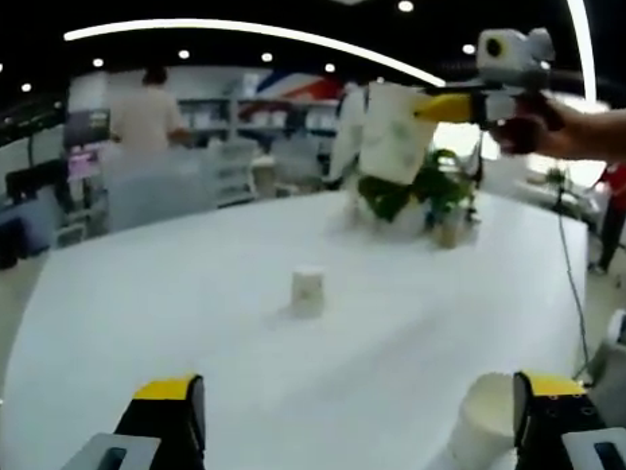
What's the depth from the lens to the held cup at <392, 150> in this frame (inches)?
9.0 inches.
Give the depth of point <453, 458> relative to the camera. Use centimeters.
Somewhere near 19.9 centimeters.
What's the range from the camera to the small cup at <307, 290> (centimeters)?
I'd say 43.6 centimeters.
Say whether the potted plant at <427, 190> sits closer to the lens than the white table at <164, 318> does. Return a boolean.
False
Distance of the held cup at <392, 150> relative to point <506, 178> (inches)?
Straight line: 209.5 inches.
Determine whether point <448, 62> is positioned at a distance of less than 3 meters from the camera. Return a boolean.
False
